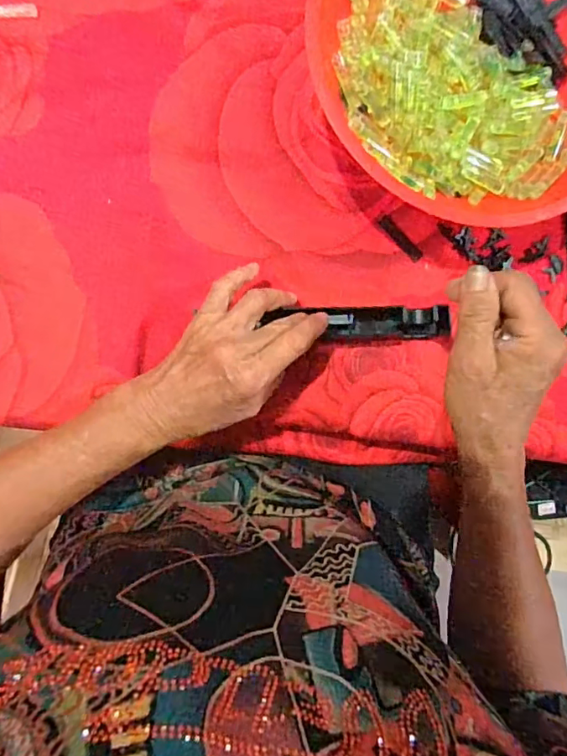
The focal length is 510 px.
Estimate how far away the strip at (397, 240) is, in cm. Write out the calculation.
Edge pixels: (379, 217), (418, 261)
True size ≈ 4.9 cm
Size in the image = √((418 - 379)² + (261 - 217)²) = 59 px
Depth = focal length × true size / size in the image = 510 × 4.9 / 59 = 42.4 cm
